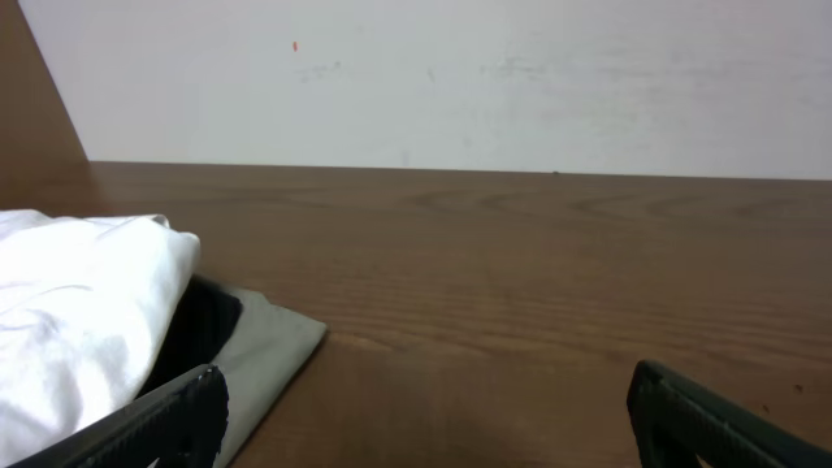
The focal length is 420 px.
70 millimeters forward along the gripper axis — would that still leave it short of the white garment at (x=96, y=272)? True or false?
True
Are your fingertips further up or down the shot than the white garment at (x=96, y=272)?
Down
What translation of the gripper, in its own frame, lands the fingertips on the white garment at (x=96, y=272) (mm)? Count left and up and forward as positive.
(+176, -47, +125)
